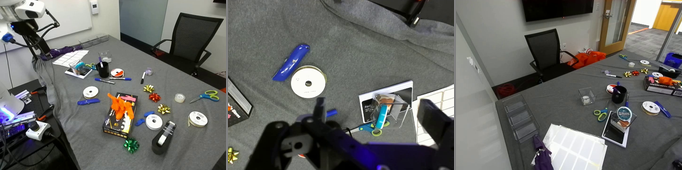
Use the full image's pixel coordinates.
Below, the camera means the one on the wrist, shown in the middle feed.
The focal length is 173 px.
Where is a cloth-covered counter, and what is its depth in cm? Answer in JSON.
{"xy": [344, 59], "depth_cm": 52.6}
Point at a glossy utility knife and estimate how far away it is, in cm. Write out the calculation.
Location: (292, 63)
Edges: (278, 80), (306, 44)
Span in the image = √((306 - 278)² + (80 - 44)²) = 46 px
Physical span ≈ 13.6 cm
Distance = focal length × physical span / span in the image = 173 × 13.6 / 46 = 51.1 cm
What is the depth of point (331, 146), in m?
0.087
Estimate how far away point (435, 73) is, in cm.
62.8
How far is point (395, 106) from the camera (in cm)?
61.0
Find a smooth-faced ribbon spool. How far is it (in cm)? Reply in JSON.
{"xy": [306, 90], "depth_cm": 52.8}
